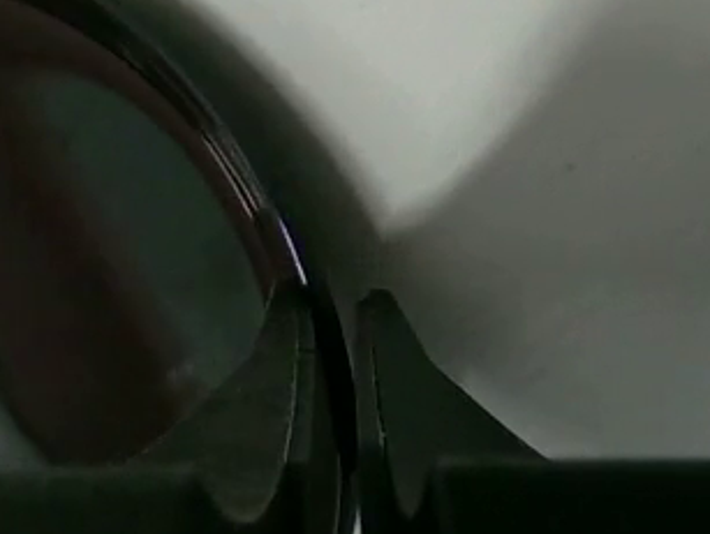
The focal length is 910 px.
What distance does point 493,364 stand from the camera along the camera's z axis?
0.144m

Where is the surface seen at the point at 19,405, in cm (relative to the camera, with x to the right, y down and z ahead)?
(-8.2, 3.3, 22.6)

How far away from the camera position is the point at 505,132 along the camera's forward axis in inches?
4.54

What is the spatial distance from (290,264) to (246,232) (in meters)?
0.014

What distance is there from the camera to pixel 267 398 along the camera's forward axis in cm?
9.9

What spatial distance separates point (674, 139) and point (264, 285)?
0.251 feet

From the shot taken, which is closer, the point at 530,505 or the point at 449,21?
the point at 530,505

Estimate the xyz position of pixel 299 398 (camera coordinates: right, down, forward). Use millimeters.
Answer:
(-6, 14, 104)

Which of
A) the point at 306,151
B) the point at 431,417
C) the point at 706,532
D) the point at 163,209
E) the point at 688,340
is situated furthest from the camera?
the point at 163,209

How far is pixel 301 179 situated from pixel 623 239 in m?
0.053

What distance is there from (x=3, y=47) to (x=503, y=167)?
95 millimetres

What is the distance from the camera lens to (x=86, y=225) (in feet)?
0.581

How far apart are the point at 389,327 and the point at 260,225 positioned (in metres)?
0.032

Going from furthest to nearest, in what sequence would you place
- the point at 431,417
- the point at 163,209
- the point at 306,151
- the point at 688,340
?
the point at 163,209 > the point at 306,151 > the point at 688,340 > the point at 431,417

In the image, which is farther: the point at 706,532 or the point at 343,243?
the point at 343,243

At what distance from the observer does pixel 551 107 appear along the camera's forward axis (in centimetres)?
10.9

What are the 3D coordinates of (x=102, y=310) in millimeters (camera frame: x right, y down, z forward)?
(-52, 9, 188)

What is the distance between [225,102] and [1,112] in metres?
0.055

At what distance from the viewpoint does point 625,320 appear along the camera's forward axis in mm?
123

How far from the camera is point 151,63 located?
13.6 centimetres

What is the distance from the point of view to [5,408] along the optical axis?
0.230m

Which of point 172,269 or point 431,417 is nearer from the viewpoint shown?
point 431,417

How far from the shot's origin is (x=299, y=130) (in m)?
0.138
